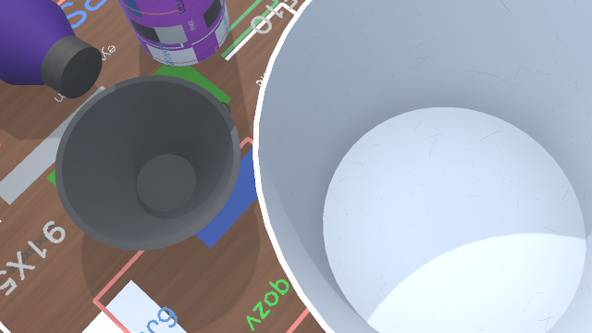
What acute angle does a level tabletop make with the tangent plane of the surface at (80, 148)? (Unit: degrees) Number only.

59

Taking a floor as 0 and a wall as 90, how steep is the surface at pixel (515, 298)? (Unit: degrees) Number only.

0

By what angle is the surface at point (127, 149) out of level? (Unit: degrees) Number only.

54

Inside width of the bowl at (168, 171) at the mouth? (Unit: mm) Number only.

80

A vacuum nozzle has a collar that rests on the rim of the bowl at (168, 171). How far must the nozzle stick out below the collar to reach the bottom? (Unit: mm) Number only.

36

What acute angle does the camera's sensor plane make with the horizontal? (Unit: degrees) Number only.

19

